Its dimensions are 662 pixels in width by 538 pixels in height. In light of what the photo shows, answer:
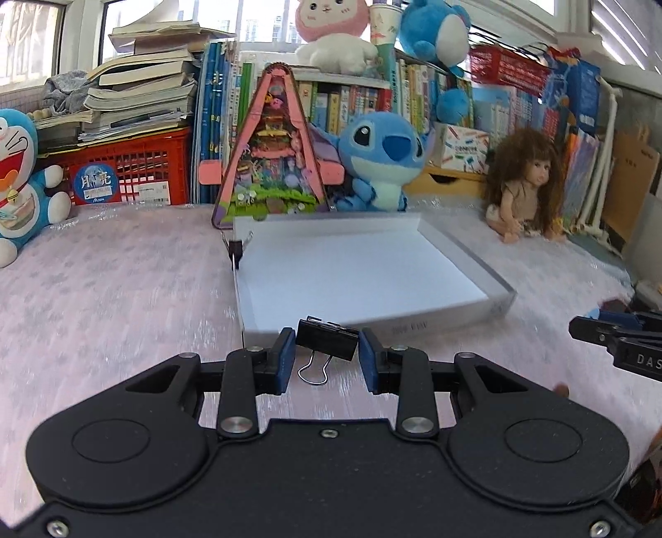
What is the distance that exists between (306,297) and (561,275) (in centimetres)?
45.3

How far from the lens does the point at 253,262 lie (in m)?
0.367

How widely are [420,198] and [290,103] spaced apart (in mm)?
334

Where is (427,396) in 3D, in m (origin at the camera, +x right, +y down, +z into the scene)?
(0.025, 0.034, 0.070)

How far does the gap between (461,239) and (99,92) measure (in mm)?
689

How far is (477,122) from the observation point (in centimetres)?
61.7

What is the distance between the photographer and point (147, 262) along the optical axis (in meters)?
0.345

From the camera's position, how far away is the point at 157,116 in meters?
0.400

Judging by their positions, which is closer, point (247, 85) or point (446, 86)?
point (247, 85)

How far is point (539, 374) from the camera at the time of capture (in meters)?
0.251

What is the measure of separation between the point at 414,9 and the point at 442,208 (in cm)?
45.1

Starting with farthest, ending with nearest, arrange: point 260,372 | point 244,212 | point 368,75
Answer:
point 368,75 → point 244,212 → point 260,372

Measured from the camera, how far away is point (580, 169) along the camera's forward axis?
0.610 metres

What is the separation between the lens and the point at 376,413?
0.698 feet

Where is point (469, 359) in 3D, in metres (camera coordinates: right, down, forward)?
(0.046, 0.032, 0.091)

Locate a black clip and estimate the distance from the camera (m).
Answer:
(328, 337), 0.158 m

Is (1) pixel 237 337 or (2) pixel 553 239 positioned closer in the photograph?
(1) pixel 237 337

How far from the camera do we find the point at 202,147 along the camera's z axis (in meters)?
0.483
